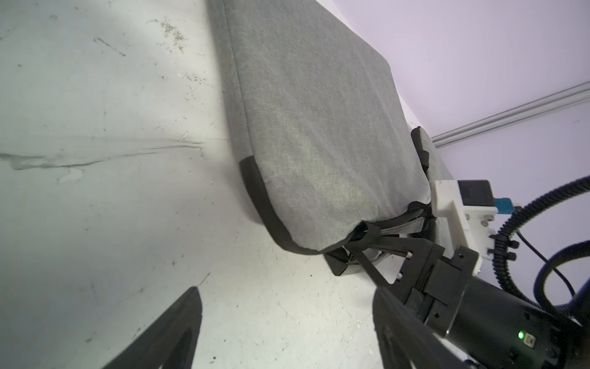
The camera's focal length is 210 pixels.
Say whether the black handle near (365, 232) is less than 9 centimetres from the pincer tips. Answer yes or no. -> no
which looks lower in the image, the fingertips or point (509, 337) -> point (509, 337)
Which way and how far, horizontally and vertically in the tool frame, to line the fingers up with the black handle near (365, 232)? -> 7.5 centimetres right, then 5.0 centimetres down
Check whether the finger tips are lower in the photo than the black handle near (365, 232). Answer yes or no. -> yes
